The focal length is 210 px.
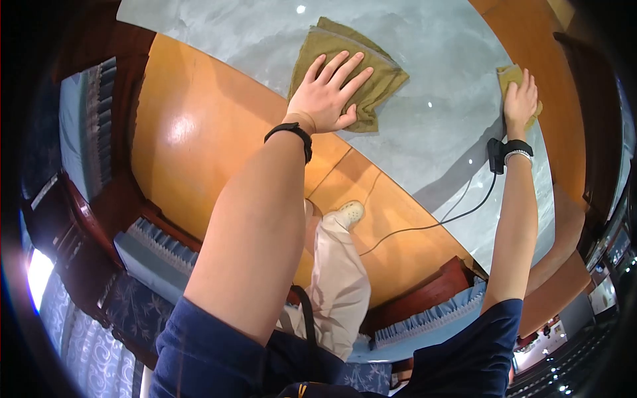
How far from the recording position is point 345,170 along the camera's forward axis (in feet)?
2.881

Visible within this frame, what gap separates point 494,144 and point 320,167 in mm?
678

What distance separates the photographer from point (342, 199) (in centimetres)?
97.3

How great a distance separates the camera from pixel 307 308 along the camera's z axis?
20.02 inches

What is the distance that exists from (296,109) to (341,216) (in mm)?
702

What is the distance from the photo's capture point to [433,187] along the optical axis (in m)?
0.400

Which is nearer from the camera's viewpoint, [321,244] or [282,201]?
[282,201]

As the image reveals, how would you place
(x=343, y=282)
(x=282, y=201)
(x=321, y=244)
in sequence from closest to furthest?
(x=282, y=201) → (x=343, y=282) → (x=321, y=244)

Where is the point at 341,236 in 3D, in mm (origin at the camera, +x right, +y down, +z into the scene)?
(41, 137, 892)

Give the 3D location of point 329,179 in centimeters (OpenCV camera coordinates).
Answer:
(-1.2, -11.5, 91.0)

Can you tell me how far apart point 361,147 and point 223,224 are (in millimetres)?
298

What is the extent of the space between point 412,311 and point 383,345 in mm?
361

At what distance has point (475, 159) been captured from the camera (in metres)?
0.352

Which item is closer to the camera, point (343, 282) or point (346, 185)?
point (343, 282)

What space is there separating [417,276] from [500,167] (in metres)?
1.290

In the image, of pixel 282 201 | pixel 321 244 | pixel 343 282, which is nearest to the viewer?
pixel 282 201

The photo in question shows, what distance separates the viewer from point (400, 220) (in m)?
1.048

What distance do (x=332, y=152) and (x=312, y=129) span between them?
0.514 meters

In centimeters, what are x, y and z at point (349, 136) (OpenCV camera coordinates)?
(3.0, -12.0, 34.4)

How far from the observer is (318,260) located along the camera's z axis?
2.759 feet

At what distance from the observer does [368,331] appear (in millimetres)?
1455

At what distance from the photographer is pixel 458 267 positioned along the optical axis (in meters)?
1.208

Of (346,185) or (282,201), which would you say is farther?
(346,185)
